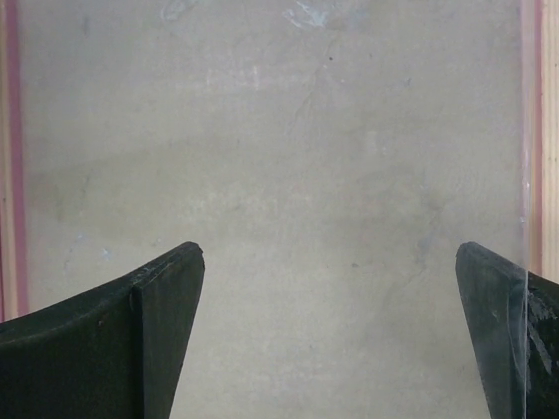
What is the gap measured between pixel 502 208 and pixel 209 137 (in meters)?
0.16

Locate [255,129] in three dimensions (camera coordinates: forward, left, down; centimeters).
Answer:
(23.7, 1.2, -4.3)

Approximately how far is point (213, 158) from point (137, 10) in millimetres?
98

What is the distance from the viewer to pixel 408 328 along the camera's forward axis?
0.697 ft

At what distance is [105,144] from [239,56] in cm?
9.8

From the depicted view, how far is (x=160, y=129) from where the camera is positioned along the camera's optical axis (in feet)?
0.85

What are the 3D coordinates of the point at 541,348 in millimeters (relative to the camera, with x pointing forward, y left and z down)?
(84, -54, 29)

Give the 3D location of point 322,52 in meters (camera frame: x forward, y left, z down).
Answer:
(0.222, -0.023, -0.081)

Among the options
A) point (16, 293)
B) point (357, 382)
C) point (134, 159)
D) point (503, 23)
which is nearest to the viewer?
point (503, 23)

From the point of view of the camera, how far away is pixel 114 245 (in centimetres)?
27.3

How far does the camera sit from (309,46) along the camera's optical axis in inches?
8.83

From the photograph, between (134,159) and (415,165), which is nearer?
(415,165)

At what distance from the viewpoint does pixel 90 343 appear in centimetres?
8.7

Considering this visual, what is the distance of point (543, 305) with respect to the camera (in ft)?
0.27

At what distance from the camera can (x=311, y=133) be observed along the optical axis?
8.90 inches

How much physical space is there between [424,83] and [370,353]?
13.9 cm

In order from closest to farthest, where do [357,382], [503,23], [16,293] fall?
[503,23] < [357,382] < [16,293]

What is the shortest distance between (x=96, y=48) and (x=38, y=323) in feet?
0.75

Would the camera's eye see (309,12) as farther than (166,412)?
Yes

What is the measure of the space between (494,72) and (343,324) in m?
0.14

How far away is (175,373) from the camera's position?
129mm

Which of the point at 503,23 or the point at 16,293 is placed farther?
the point at 16,293

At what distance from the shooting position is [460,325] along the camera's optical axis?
203mm
